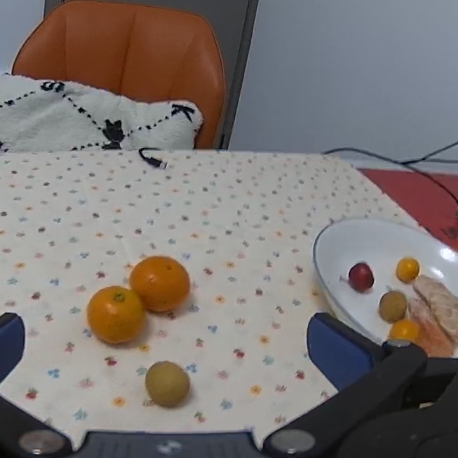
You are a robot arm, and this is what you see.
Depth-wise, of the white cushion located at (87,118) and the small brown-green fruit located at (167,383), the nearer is the small brown-green fruit.
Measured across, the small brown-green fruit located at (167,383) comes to 2.7 cm.
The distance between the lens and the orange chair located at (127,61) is 95.9 cm.
